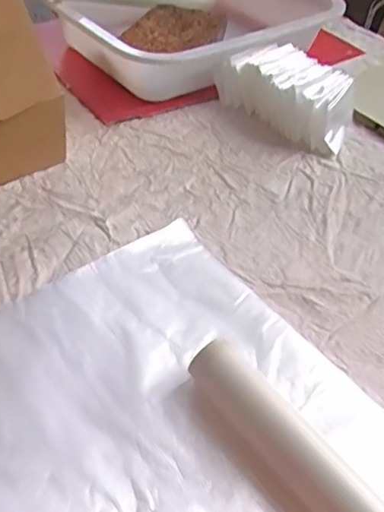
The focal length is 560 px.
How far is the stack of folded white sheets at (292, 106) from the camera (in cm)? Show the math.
Edge pixels: (225, 60), (350, 124)
Actual size ≈ 17.4 cm
Apparent size = √((350 - 225)² + (124 - 60)²) = 140 px
Distance from the camera = focal length × actual size / apparent size = 560 × 17.4 / 140 = 69.6 cm
